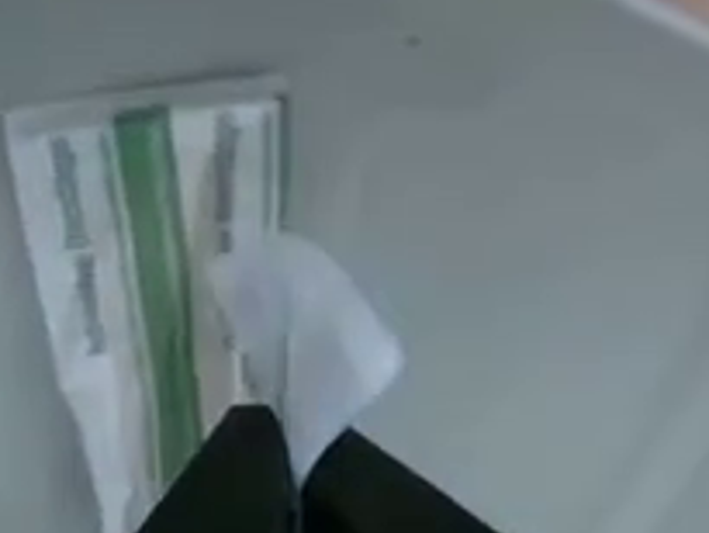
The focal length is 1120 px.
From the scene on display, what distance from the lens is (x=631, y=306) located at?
0.158 metres

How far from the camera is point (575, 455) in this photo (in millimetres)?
166

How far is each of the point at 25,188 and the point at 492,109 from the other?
0.058 m

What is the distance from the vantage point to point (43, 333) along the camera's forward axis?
0.140m

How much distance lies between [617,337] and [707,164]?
0.026 meters

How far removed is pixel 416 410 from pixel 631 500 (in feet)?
0.122

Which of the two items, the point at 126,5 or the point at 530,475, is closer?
the point at 126,5

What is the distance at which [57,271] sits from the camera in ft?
0.450

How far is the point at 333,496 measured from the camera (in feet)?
0.277

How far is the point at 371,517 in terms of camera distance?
0.264 feet

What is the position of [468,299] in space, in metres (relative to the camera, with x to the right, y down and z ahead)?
(0.014, 0.004, 0.152)

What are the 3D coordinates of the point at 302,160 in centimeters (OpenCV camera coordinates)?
(-0.7, -1.3, 14.0)

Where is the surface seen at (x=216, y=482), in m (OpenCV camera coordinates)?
(-0.011, 0.017, 0.086)

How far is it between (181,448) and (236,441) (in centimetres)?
5.8

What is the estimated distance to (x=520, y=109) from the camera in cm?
14.4

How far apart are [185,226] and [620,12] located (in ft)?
0.194

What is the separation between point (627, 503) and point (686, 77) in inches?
2.47

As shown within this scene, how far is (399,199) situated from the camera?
14.5cm

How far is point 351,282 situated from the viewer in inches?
5.80
